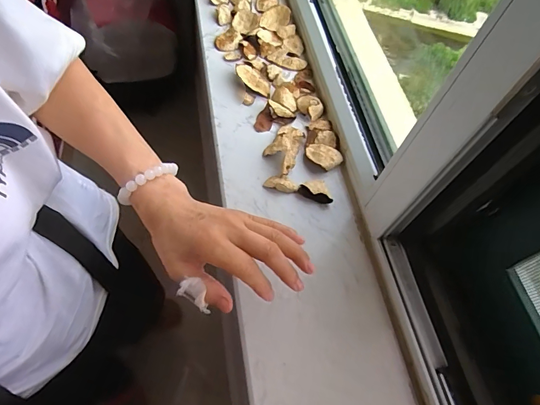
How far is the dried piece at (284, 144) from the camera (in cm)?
46.5
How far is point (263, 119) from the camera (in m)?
0.492
